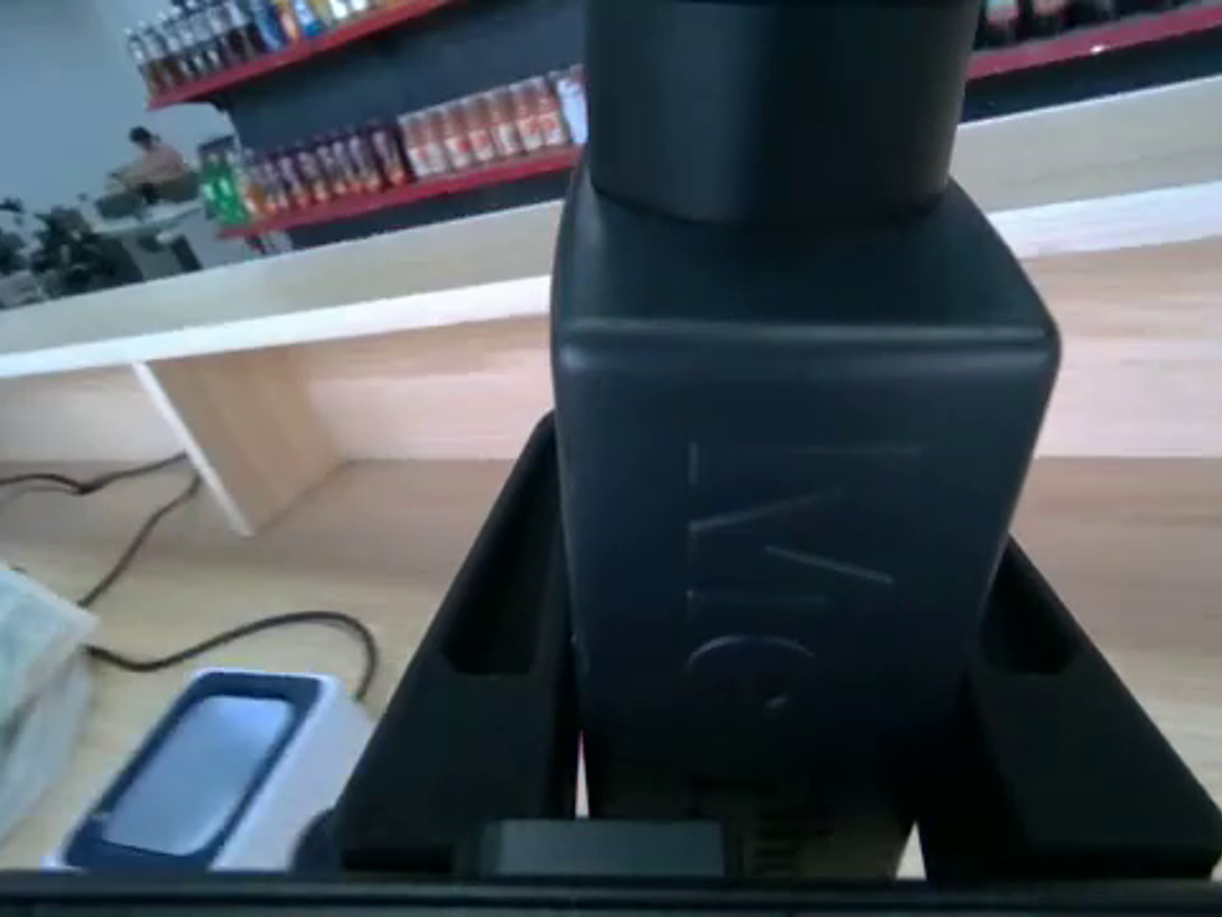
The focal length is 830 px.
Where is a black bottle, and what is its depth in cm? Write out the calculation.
Position in the image: (805, 332)
Opposite edges: (558, 408), (1042, 408)
Apparent size = 1042 − 558 = 484 px
Real size ≈ 3.5 cm
Depth = focal length × real size / apparent size = 830 × 3.5 / 484 = 6.0 cm
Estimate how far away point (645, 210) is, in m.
0.069
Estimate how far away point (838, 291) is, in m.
0.060
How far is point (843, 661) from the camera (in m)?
0.073
